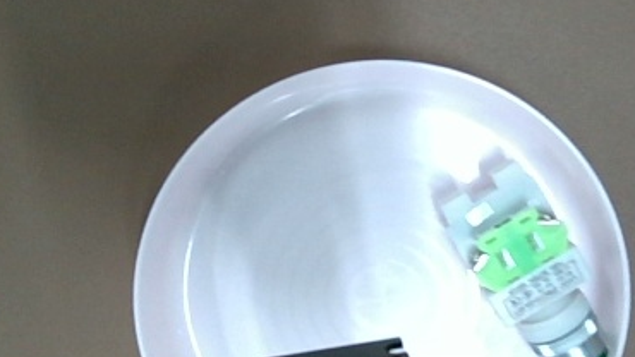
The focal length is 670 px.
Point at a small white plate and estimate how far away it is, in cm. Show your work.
Location: (296, 237)
Edge pixels: (139, 255), (628, 283)
Size in pixels = sqrt((628 - 139)^2 + (283 - 255)^2) = 490 px
Actual size ≈ 18.0 cm
Distance = focal length * actual size / size in pixels = 670 * 18.0 / 490 = 24.6 cm
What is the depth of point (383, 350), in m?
0.153
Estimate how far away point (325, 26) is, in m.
0.243
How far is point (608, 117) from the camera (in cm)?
25.3
